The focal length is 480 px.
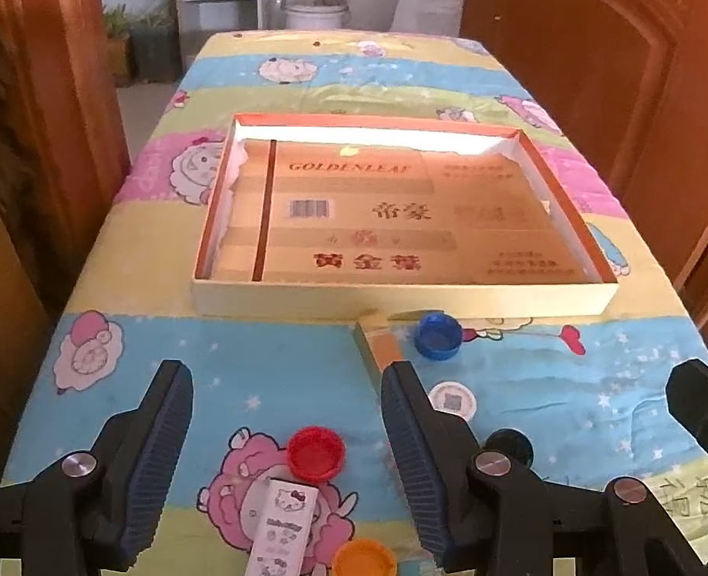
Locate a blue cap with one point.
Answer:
[439, 333]

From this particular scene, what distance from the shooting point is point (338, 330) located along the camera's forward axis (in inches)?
12.17

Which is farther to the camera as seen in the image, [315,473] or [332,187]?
[332,187]

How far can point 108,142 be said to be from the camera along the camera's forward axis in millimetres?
372

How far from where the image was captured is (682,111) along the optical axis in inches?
23.54

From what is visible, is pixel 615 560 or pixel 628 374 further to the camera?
pixel 628 374

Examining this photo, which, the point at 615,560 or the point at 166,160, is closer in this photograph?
the point at 615,560

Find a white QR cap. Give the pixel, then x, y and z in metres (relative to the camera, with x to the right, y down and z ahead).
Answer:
(453, 399), at (0.059, 0.065, 0.268)

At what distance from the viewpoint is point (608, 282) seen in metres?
0.328

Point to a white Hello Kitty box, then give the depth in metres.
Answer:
[274, 550], 0.203 metres

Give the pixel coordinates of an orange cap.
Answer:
[362,567]

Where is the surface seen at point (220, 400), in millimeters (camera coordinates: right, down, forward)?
(-76, 66, 265)

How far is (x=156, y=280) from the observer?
0.322 meters

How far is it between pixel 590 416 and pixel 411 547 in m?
0.145

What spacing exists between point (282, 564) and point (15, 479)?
158 millimetres

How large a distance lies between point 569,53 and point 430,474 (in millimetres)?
978

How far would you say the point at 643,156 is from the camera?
2.325 ft

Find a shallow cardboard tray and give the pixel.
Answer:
(407,300)

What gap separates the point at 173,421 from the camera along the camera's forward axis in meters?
0.096

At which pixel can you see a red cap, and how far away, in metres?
[316, 453], 0.246 metres

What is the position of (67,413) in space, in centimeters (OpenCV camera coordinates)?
(-16.7, 7.9, 23.9)

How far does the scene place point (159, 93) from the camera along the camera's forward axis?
170.7cm

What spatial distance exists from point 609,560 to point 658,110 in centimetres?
82.6
